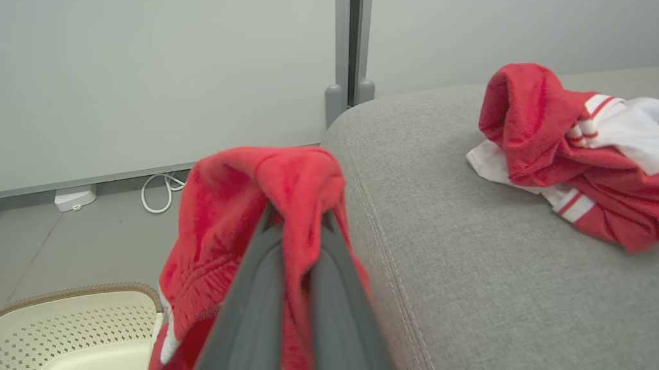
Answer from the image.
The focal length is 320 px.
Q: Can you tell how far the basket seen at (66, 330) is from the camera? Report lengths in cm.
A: 45.9cm
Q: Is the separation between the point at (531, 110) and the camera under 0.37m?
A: Yes
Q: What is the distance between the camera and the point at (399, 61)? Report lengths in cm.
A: 70.9cm
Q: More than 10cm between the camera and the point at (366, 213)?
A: Yes
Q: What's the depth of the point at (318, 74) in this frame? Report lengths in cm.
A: 68.6cm
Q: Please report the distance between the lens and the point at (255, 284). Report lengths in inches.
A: 2.6in
